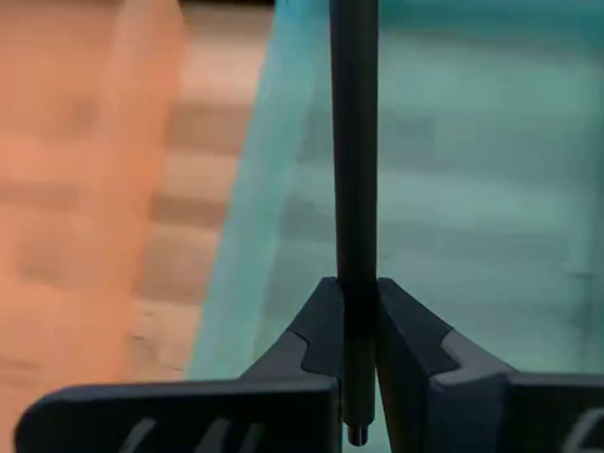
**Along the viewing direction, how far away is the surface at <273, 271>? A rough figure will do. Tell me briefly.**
Maybe 23cm.

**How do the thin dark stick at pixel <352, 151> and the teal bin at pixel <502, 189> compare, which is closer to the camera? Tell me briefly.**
That would be the thin dark stick.

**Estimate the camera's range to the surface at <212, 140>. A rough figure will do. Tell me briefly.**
It's 25cm away.

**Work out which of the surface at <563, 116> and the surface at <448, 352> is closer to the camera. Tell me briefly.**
Pretty sure it's the surface at <448, 352>.

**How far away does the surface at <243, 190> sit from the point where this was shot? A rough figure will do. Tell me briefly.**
The camera is 24cm from the surface at <243, 190>.

